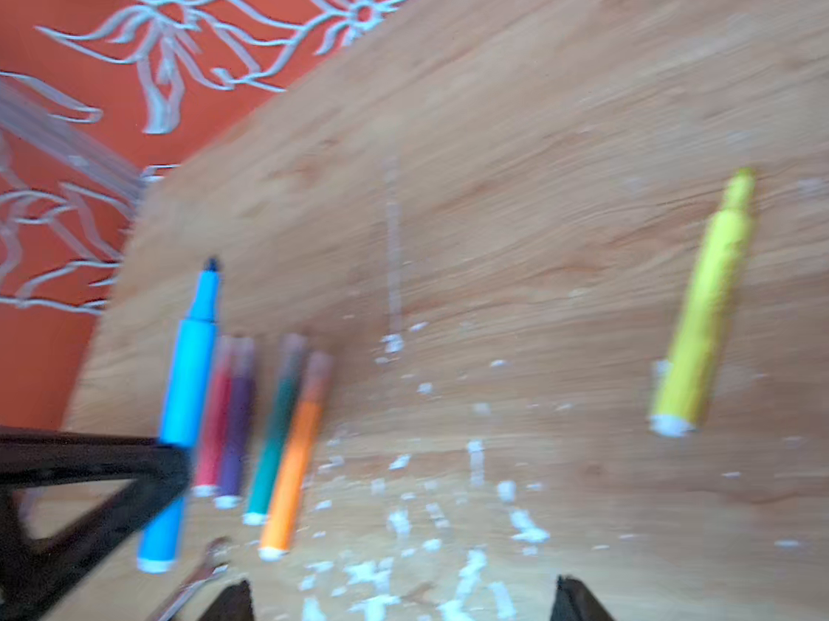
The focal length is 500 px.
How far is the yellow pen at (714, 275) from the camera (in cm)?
21.9
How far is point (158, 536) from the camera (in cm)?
19.7
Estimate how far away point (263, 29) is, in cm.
59.0
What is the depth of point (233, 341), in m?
0.466
